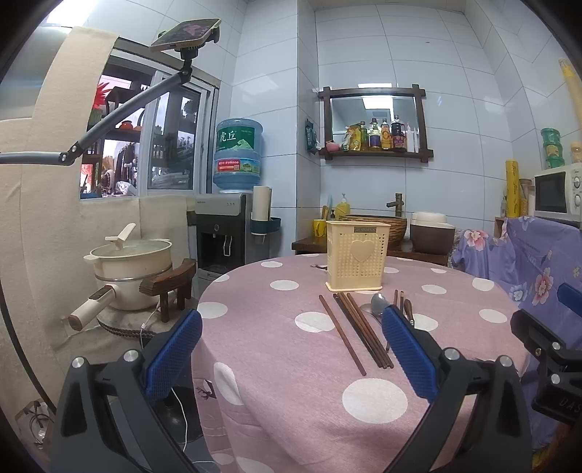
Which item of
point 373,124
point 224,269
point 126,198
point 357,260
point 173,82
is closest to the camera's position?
point 173,82

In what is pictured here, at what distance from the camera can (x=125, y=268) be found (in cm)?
46.5

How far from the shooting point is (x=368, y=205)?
140.3 cm

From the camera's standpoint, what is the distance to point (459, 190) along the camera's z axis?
44.18 inches

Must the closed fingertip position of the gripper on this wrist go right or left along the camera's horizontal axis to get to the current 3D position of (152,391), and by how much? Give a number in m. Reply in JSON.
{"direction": "left", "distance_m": 0.049}

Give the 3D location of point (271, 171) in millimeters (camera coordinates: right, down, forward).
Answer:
(-117, -417, 1219)

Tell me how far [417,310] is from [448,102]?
153.2cm

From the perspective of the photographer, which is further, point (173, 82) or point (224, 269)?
point (224, 269)

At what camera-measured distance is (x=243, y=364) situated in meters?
0.24

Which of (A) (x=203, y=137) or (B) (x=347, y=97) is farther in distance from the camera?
(B) (x=347, y=97)

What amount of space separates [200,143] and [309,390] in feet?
4.38

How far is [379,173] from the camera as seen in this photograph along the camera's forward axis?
4.386 feet

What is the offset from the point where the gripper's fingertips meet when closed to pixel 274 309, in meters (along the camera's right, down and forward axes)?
(-0.032, 0.086, 0.272)

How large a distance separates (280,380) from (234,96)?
1.60 m

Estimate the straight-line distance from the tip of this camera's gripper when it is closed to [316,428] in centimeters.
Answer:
13.6

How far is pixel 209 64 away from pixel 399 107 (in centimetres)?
129.9

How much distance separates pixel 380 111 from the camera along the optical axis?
1250mm

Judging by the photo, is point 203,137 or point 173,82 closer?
point 173,82

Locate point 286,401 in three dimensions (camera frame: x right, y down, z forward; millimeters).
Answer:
(-5, 158, 185)

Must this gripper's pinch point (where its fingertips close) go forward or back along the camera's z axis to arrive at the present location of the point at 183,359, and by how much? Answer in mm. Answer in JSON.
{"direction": "back", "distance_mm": 48}

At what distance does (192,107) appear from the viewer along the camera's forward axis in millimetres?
1074

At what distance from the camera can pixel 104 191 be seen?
0.77 meters

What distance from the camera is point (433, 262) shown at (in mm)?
867

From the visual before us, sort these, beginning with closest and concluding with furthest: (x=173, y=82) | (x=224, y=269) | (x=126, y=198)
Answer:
(x=173, y=82), (x=126, y=198), (x=224, y=269)

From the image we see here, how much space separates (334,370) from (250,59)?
69.37 inches

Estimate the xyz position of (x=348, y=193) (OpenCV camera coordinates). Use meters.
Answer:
(0.382, -0.349, 1.449)

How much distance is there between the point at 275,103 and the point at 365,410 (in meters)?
1.41
